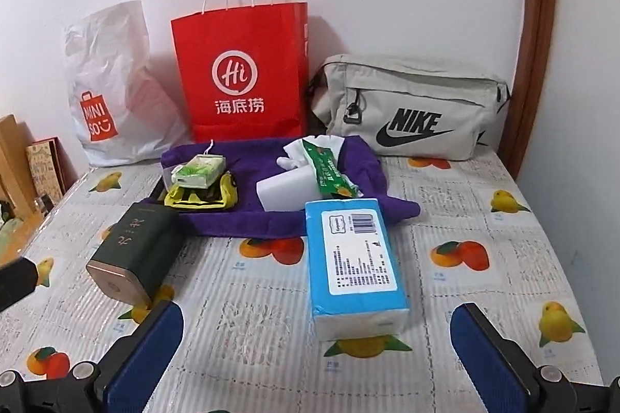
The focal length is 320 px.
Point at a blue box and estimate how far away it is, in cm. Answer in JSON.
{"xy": [357, 293], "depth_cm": 28.1}
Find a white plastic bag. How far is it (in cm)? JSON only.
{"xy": [126, 119], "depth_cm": 48.4}
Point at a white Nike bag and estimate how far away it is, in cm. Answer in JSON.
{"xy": [429, 108], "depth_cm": 51.2}
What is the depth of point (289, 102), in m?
0.541
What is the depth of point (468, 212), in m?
0.451
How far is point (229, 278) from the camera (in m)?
0.368
